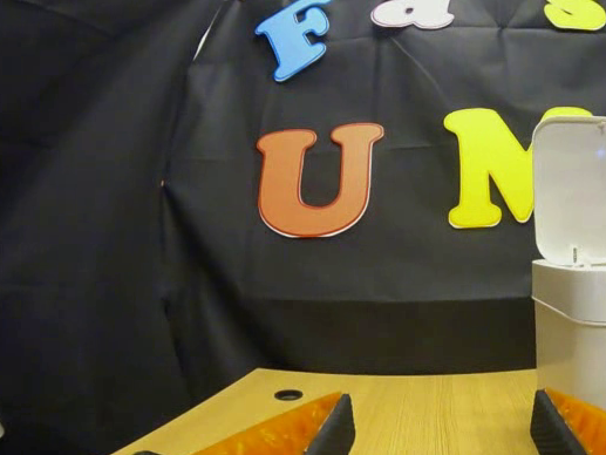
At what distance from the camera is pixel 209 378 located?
856mm

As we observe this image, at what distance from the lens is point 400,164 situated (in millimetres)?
776

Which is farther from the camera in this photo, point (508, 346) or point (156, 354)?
point (156, 354)

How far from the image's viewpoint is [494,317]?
2.103 ft

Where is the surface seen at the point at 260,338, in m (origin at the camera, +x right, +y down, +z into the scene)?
(-0.111, 0.280, 0.831)

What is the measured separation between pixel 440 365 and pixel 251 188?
24.18 inches

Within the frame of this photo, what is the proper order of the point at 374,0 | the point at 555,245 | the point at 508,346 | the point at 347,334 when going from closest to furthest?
the point at 555,245 < the point at 508,346 < the point at 347,334 < the point at 374,0

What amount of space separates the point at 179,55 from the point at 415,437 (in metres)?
1.113

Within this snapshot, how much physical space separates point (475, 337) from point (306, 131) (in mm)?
640

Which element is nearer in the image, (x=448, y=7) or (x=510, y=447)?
(x=510, y=447)

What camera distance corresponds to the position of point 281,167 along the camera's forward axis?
874 millimetres

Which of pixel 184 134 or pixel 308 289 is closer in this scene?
pixel 308 289

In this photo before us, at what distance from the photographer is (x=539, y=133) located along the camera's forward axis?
0.338m

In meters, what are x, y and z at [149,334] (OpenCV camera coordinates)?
(-0.383, 0.264, 0.800)

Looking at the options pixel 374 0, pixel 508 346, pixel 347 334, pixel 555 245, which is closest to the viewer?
pixel 555 245

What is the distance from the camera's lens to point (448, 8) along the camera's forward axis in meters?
0.782

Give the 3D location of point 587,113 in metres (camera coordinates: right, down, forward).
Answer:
(0.601, -0.309, 0.617)

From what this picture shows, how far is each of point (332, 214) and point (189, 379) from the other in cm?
58.2

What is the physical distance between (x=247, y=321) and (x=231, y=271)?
0.435 feet

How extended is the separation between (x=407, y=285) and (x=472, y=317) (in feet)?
0.496

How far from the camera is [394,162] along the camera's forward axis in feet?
2.563

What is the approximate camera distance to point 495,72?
720 mm

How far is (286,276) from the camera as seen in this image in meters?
0.816
